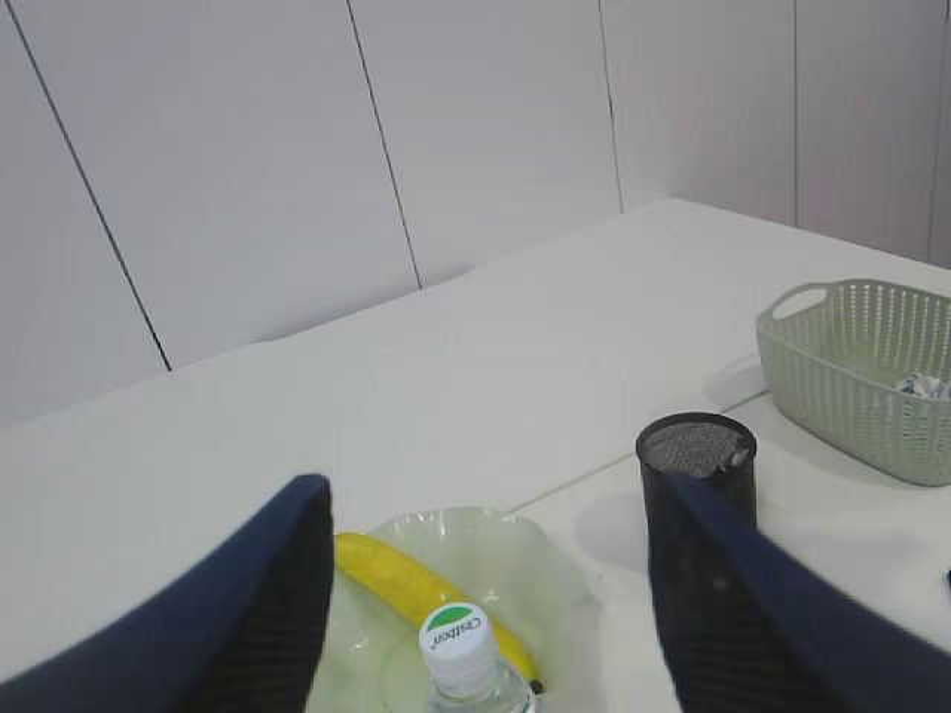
### How much do I need to move up or down, in my own frame, to center the gripper on the bottle? (Unit: millimeters) Return JSON. Positive means up.
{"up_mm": -180}

### How far forward of the tool tip is the bottle, along the tool axis? (Unit: millimeters) Return JSON.
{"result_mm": 138}

### need to line the fingers up with the banana, which way, left or right? Return JSON.
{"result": "left"}

### Relative to the gripper, how far over to the left or right is the bottle? (Unit: millimeters) Return JSON. Count right as positive.
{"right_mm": -5}

